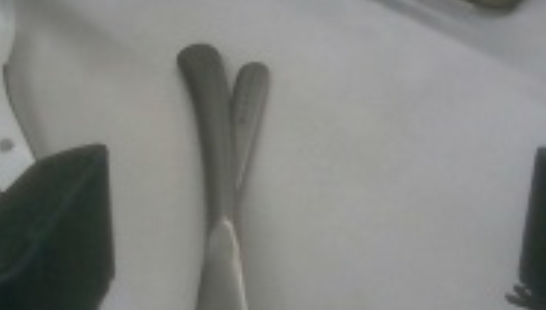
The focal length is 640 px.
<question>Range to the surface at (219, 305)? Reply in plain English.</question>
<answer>That's 183 mm.</answer>
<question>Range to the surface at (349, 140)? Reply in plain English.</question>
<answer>That's 237 mm.</answer>
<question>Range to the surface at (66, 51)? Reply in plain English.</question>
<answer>That's 290 mm.</answer>
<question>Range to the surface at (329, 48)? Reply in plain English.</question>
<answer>That's 273 mm.</answer>
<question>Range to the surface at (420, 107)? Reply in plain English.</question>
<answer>That's 245 mm.</answer>
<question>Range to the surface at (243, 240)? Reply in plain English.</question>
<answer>That's 213 mm.</answer>
